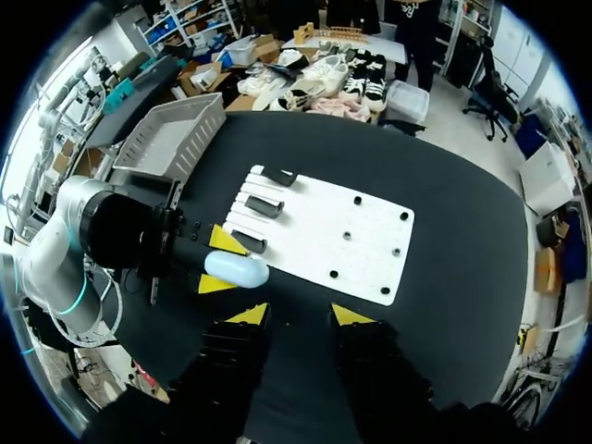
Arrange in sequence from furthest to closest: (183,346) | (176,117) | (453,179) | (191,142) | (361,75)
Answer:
(361,75) → (176,117) → (191,142) → (453,179) → (183,346)

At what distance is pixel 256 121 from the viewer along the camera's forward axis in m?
0.397

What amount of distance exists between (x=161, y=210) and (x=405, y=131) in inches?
50.42

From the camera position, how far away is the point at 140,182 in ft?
1.357

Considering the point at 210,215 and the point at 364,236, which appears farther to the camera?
the point at 210,215

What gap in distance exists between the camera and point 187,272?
0.155m

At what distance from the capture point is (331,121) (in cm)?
36.7

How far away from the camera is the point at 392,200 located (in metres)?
0.301

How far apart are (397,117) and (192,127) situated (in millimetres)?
1315

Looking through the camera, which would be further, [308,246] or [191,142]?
[191,142]

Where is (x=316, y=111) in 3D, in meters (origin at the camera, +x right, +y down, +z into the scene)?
(0.061, -0.442, 0.615)

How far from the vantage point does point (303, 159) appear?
13.58 inches

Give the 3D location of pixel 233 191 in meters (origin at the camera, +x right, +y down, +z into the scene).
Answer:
(-0.125, -0.076, 0.346)

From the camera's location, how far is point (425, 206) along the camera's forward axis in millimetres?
290

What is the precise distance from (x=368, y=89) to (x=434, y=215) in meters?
0.672

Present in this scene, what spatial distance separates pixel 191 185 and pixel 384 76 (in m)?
0.923

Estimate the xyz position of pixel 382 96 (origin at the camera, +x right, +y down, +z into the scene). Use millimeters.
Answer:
(347, -573, 625)

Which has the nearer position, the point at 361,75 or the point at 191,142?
the point at 191,142

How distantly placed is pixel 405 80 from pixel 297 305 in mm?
2119

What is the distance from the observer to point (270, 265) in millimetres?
297

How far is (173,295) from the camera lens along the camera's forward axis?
304 mm

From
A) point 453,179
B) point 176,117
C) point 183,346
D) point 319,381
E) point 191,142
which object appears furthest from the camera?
point 176,117

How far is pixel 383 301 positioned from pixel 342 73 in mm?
948
